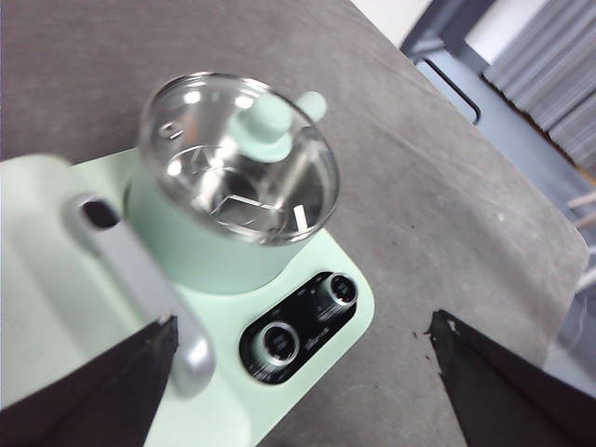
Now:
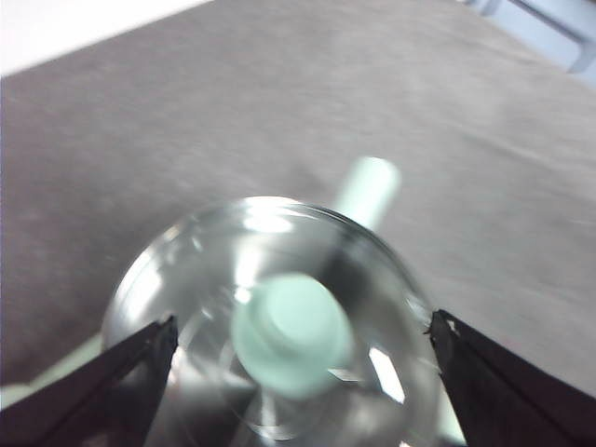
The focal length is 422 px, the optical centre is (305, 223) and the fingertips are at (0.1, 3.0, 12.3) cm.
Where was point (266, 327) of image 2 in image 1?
[255, 117]
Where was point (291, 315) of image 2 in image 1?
[272, 113]
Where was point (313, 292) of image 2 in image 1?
[284, 110]
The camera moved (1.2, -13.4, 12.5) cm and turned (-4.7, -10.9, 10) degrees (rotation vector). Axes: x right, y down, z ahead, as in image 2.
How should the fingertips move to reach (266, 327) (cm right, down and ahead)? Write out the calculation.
In image 1: (255, 117)
Lens distortion: small
Corrected for the turn = (255, 117) rotated by (4.7, 10.9, -10) degrees = (314, 84)
Parallax in y = 84 - 327 = -243 px
Pixels from centre = 84 - 223 = -139 px
Depth = (focal length * move down - pixels from centre * move ahead) / parallax = (422 * (-13.4) - (-139) * 12.5) / (-243) = (-5654.8 - (-1737.5)) / (-243) = -3917.3 / (-243) = 16.1 cm
Right of the camera = (x - centre x) * depth / focal length = (266 - 305) * 16.1 / 422 = -1.5 cm
Down from the camera = (y - centre y) * depth / focal length = (327 - 223) * 16.1 / 422 = 4.0 cm
From the fingertips = (right, down, depth) - fingertips = (-1.5, 4.0, 16.1) - (0.1, 3.0, 12.3) = (-1.6, 1.0, 3.8) cm
If I closed now, would that point be between the fingertips? no
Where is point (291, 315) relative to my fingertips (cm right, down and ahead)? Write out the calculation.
In image 1: (272, 113)
Lens distortion: small
Corrected for the turn = (272, 113) rotated by (4.7, 10.9, -10) degrees = (330, 76)
Parallax in y = 76 - 315 = -239 px
Pixels from centre = 76 - 223 = -147 px
Depth = (focal length * move down - pixels from centre * move ahead) / parallax = (422 * (-13.4) - (-147) * 12.5) / (-239) = (-5654.8 - (-1837.5)) / (-239) = -3817.3 / (-239) = 16.0 cm
Right of the camera = (x - centre x) * depth / focal length = (291 - 305) * 16.0 / 422 = -0.5 cm
Down from the camera = (y - centre y) * depth / focal length = (315 - 223) * 16.0 / 422 = 3.5 cm
From the fingertips = (right, down, depth) - fingertips = (-0.5, 3.5, 16.0) - (0.1, 3.0, 12.3) = (-0.6, 0.5, 3.7) cm
If I closed now, would that point be between the fingertips? no
